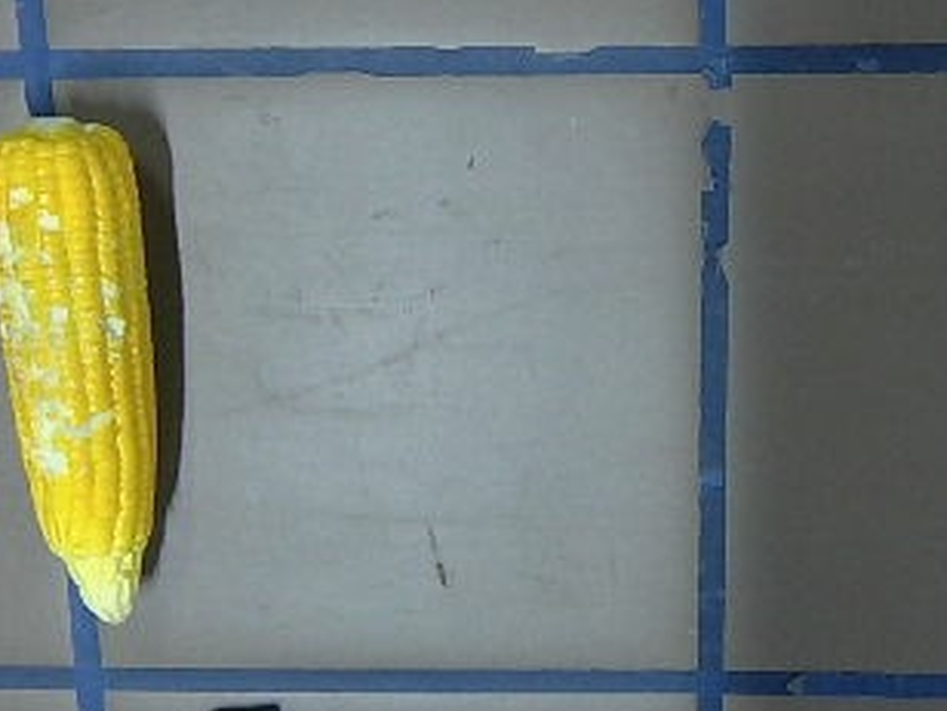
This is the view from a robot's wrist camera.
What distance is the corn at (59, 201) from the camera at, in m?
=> 0.457 meters
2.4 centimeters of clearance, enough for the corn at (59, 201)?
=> No
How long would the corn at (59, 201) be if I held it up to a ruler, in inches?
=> 7.2 inches
